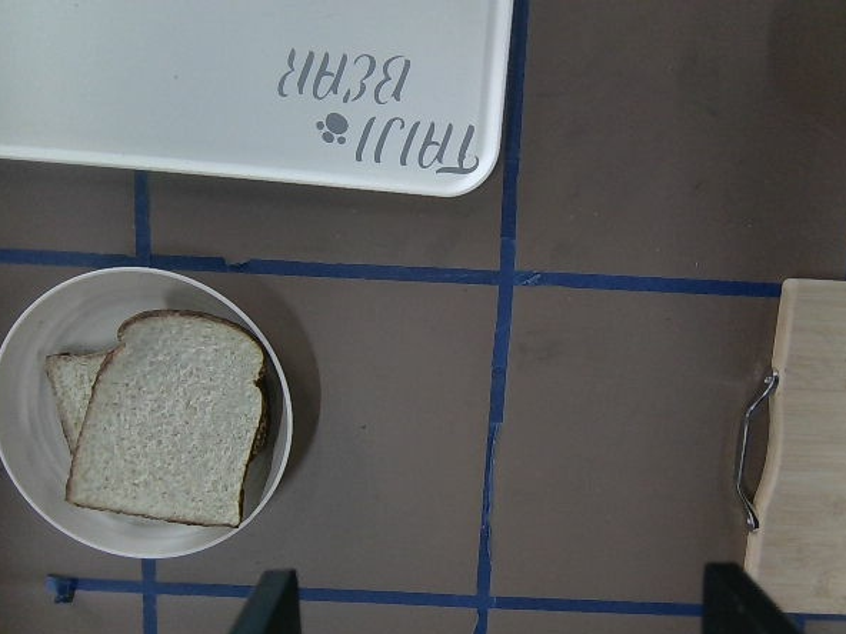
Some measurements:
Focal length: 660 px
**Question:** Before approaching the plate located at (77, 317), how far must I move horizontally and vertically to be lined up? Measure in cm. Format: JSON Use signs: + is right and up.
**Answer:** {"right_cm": -25.7, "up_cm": 4.3}

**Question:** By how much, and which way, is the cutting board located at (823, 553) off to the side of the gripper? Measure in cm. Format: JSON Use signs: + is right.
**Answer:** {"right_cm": 25.2}

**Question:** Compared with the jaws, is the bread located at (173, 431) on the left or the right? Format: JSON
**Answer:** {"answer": "left"}

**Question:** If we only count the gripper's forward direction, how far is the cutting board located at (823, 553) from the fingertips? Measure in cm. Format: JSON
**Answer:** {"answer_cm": 29.4}

